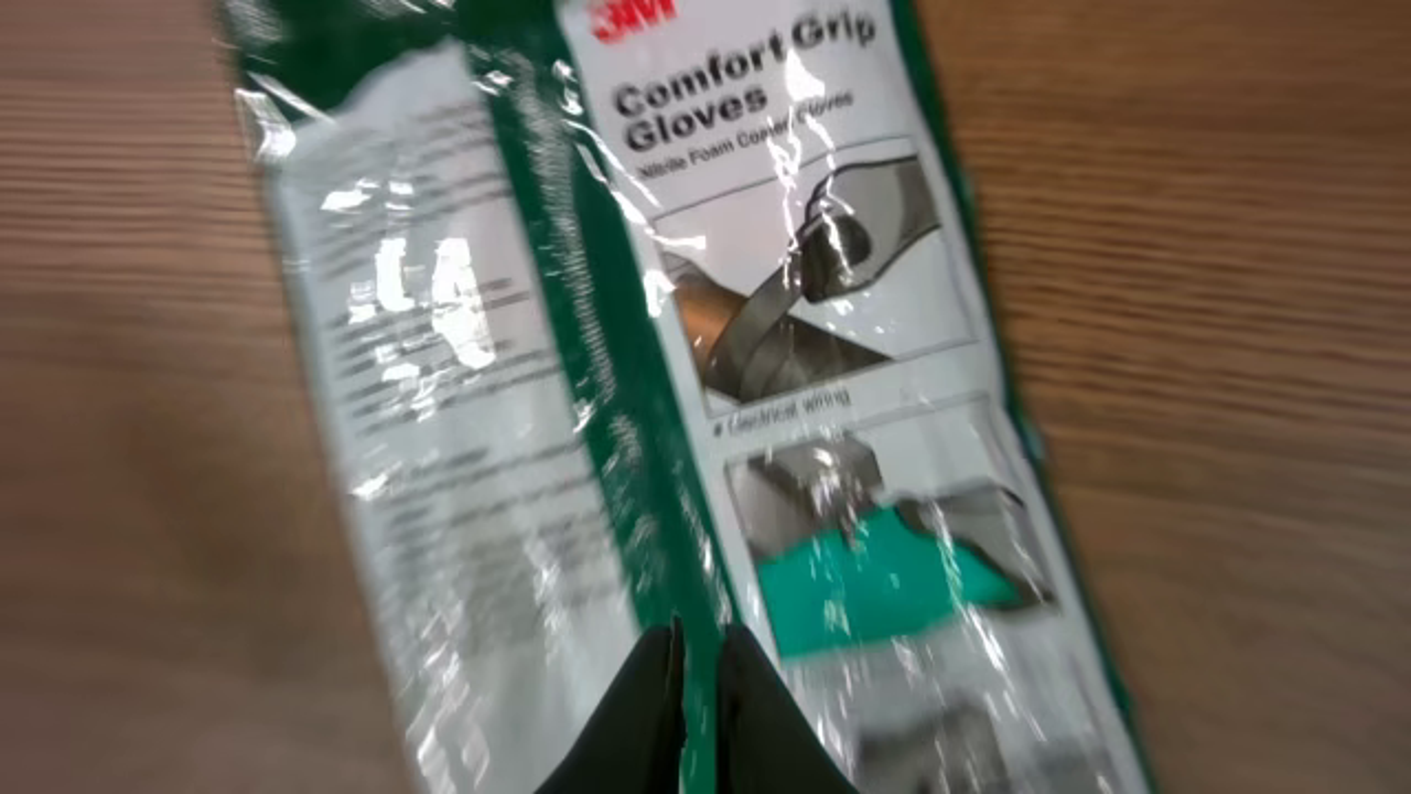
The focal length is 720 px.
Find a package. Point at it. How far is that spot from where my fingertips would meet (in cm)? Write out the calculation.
Where the fingertips would meet: pixel (697, 657), depth ≈ 9.5 cm
Package: pixel (673, 420), depth ≈ 14.6 cm
Forward = object depth - fingertip depth = 14.6 - 9.5 = 5.1 cm
Right of the fingertips ≈ -0.5 cm
Down from the fingertips ≈ -3.0 cm
Distance = √(forward² + right² + down²) = √(5.1² + (-0.5)² + (-3.0)²) = 5.9 cm
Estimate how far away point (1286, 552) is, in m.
0.13
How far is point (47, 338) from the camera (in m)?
0.17
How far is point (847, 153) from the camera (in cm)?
14.1
